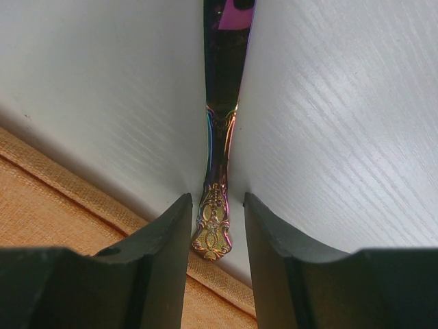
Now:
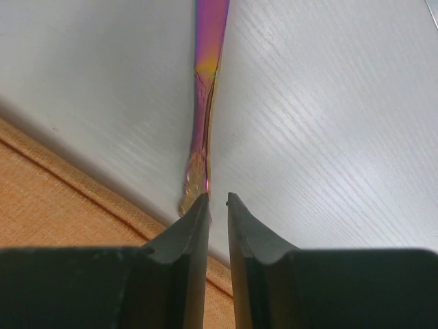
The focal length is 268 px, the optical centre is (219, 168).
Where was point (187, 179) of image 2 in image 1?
moved
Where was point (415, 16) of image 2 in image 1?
out of view
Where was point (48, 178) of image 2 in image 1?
[17, 175]
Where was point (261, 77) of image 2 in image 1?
[279, 53]
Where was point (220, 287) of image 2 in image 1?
[225, 298]
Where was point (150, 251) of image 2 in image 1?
on the gripper
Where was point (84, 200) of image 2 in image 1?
[62, 201]
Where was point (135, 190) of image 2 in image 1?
[124, 188]
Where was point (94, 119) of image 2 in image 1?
[69, 105]
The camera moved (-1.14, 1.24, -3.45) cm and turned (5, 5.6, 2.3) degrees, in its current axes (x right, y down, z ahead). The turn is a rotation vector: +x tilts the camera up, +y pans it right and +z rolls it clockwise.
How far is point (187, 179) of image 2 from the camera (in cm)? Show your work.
In image 1: it moved, so can't triangulate
Depth: about 17.5 cm
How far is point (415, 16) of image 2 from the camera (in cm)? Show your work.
In image 1: out of view, so can't triangulate
Depth: about 13.1 cm
